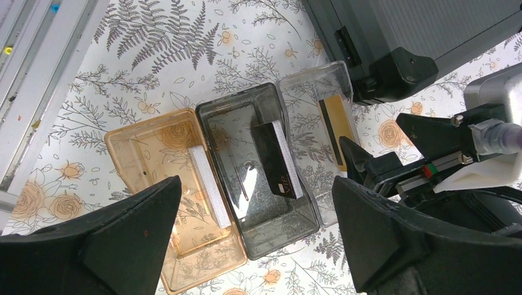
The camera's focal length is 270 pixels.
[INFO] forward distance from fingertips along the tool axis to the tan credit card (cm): 14.0
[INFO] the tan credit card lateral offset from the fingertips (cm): right by 8.8
